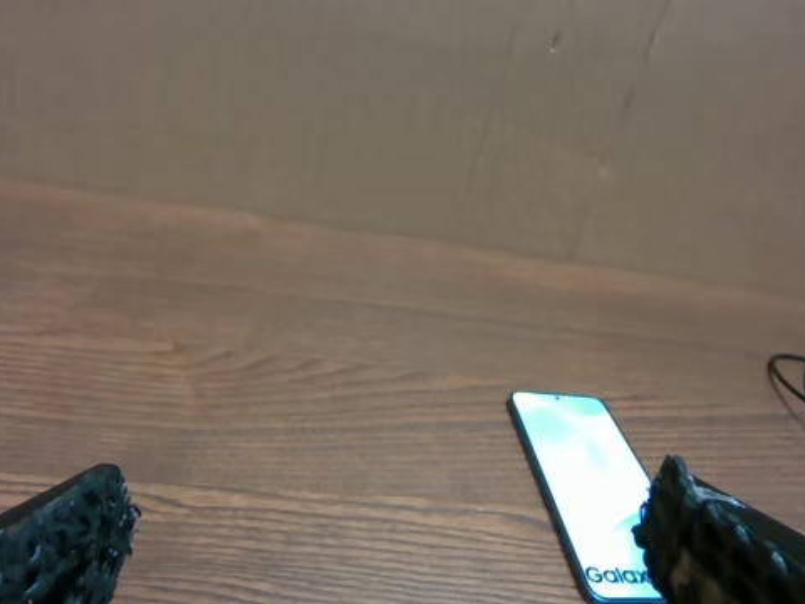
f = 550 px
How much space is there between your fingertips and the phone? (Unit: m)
0.282m.
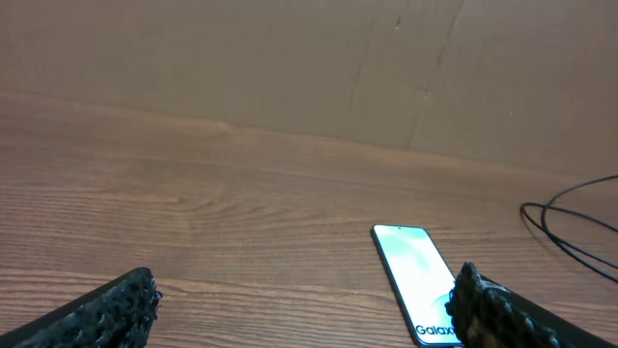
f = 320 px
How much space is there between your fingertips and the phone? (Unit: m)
0.280m.
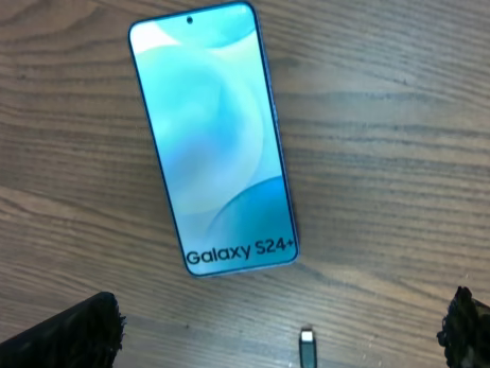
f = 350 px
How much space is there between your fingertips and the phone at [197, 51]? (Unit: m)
0.158m.
